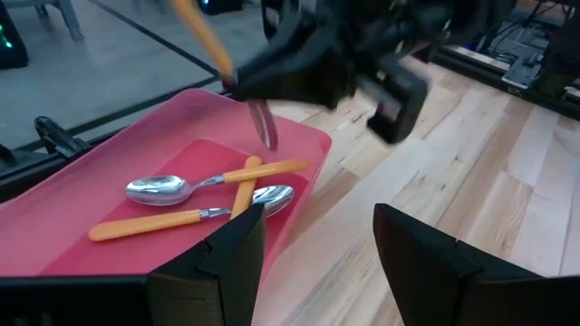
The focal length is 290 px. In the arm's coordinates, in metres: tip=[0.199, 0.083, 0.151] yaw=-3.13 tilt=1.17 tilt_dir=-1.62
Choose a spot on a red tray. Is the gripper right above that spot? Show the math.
Red tray: at (192, 141)
Going straight down, the gripper lands: below the image
Offset right in the image ≈ -0.119 m
Offset up in the image ≈ 0.228 m
Image right, in the arm's axes = (cos(yaw), sin(yaw)) = (cos(-3.13), sin(-3.13)) = (-1.000, -0.012)
Image up, in the arm's axes = (-sin(yaw), cos(yaw)) = (0.012, -1.000)
Move = offset right * image right + offset up * image up = -0.119 * (-1.000, -0.012) + 0.228 * (0.012, -1.000) = (0.122, -0.227) m
New position = tip + move = (0.199, 0.083) + (0.122, -0.227) = (0.321, -0.144) m
Distance to move = sqrt(0.122^2 + (-0.227)^2) = 0.258 m
Lined up (within 0.02 m)? 0.258 >= 0.02, so no
